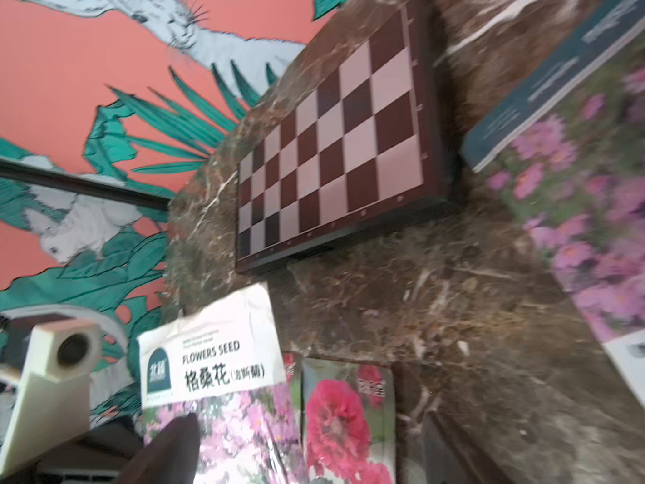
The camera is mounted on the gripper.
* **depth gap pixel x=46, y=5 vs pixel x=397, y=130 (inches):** 5.1
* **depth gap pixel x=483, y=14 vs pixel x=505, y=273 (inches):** 1.3
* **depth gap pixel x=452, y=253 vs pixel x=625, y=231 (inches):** 2.3
